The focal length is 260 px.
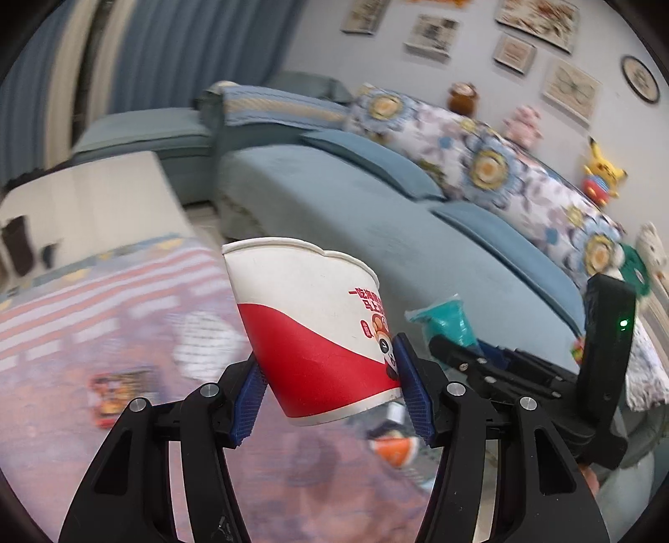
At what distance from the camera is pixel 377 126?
1.036 m

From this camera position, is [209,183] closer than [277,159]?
No

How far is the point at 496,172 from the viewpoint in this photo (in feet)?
2.602

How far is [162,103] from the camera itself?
1321 millimetres

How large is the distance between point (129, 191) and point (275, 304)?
695 mm

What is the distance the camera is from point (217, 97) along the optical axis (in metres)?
0.861

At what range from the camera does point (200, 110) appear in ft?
3.321

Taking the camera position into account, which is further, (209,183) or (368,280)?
(209,183)

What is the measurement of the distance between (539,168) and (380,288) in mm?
845

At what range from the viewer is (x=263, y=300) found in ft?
0.299

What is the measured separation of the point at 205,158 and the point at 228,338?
1.074 meters

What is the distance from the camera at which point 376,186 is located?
0.831 m

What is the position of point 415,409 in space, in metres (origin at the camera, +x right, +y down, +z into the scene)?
(0.027, 0.045, 0.076)

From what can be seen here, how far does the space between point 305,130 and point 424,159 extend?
55.8 centimetres

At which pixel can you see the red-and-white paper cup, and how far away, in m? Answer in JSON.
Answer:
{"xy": [312, 334], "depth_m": 0.089}

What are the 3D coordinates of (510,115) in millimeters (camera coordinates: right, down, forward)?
(872, -797, 859)

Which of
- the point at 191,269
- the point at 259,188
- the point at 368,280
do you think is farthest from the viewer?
the point at 259,188

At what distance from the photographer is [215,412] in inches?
2.58
